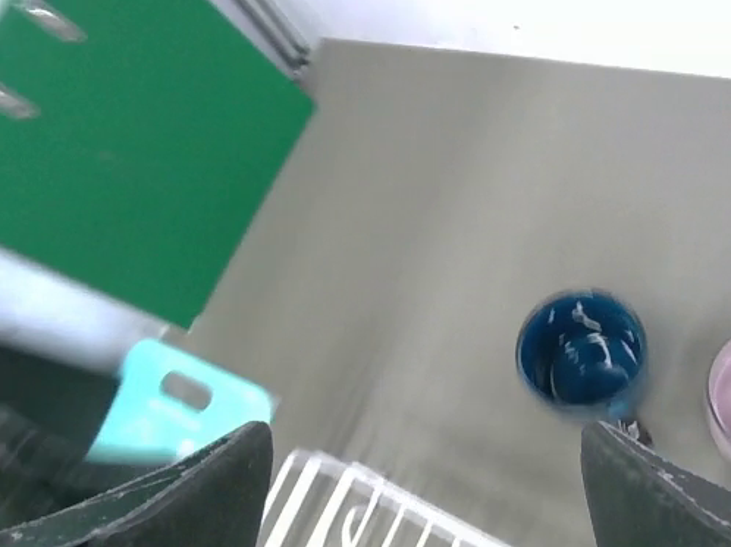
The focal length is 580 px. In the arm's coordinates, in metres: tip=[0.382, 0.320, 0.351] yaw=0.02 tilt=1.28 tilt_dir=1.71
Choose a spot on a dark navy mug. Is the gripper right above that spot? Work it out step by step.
Dark navy mug: pixel (582, 342)
Where the gripper would land: (593, 534)
Offset right in the image ≈ 0.010 m
Offset up in the image ≈ 0.142 m
Image right, in the arm's axes = (cos(yaw), sin(yaw)) = (cos(0.02), sin(0.02)) = (1.000, 0.020)
Image up, in the arm's axes = (-sin(yaw), cos(yaw)) = (-0.020, 1.000)
Move = offset right · image right + offset up · image up = 0.010 · (1.000, 0.020) + 0.142 · (-0.020, 1.000) = (0.007, 0.142) m
New position = tip + move = (0.382, 0.320) + (0.007, 0.142) = (0.389, 0.462) m
Length of the move = √(0.007² + 0.142²) = 0.142 m
Lined up (within 0.02 m)? 0.142 ≥ 0.02, so no
